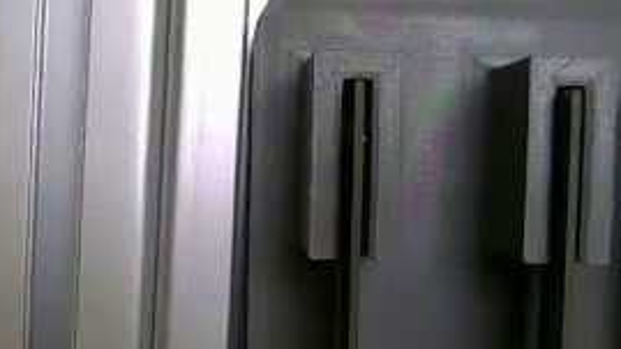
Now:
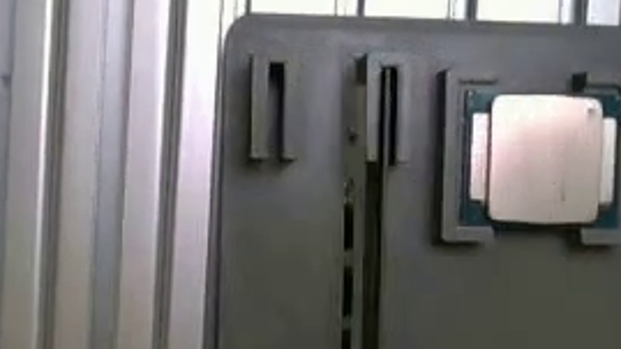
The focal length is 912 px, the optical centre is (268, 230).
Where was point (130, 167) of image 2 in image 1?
[87, 254]
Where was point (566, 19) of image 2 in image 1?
out of view
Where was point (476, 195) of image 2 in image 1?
out of view
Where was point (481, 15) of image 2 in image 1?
out of view
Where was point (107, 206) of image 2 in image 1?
[47, 322]
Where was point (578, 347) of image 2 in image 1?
out of view
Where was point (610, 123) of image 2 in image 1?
out of view
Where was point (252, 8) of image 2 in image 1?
out of view
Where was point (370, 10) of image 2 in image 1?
out of view
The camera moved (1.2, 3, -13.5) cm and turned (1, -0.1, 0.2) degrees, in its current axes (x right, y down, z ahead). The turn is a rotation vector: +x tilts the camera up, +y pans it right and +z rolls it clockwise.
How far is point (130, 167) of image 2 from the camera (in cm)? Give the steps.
In image 1: (87, 254)
Lens distortion: small
Without the rotation = (87, 254) rotated by (-1, 0.1, -0.2) degrees = (89, 271)
Parallax in y = 271 - 167 = 104 px
Pixels from centre = 271 - 230 = 41 px
Depth = (focal length · move down - pixels from centre · move ahead) / parallax = (912 · 3 - 41 · (-13.5)) / 104 = (2736 - (-553.5)) / 104 = 3289.5 / 104 = 31.6 cm
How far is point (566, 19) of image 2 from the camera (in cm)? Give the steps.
In image 1: out of view, so can't triangulate
Depth by eye ≈ 32.1 cm
